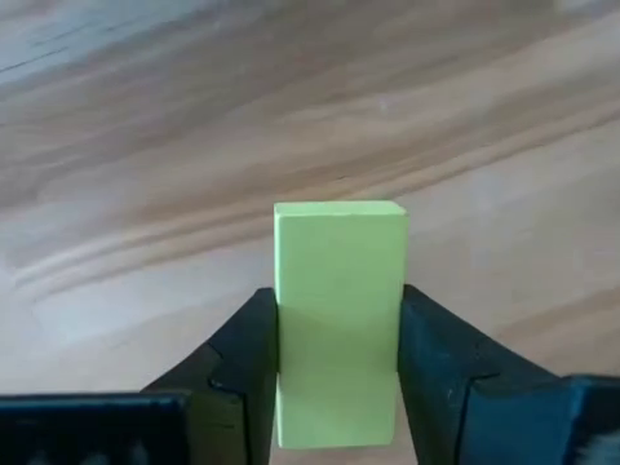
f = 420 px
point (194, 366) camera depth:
0.066 m
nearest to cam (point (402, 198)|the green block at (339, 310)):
the green block at (339, 310)
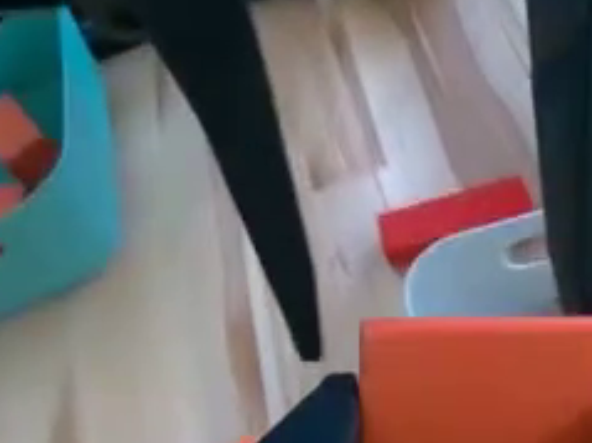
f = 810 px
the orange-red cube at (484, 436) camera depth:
0.091 m
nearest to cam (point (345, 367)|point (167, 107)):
point (345, 367)
